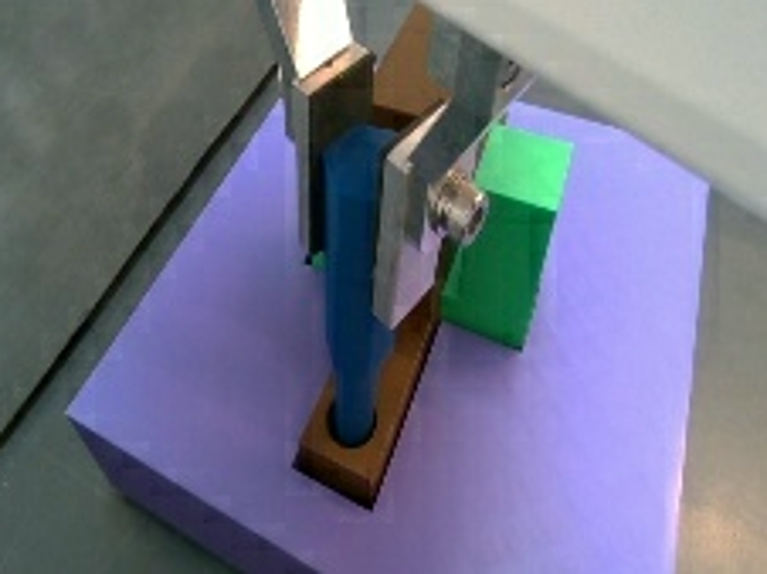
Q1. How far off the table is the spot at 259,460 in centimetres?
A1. Approx. 5.4 centimetres

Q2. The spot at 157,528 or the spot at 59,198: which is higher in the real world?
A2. The spot at 59,198

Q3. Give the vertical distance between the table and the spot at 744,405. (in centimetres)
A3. Approx. 0.0 centimetres

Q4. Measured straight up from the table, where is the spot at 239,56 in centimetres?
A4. Approx. 2.4 centimetres

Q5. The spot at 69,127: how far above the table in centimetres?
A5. Approx. 5.6 centimetres

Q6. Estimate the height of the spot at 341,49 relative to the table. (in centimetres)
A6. Approx. 15.9 centimetres

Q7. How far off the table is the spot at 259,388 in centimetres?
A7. Approx. 5.3 centimetres

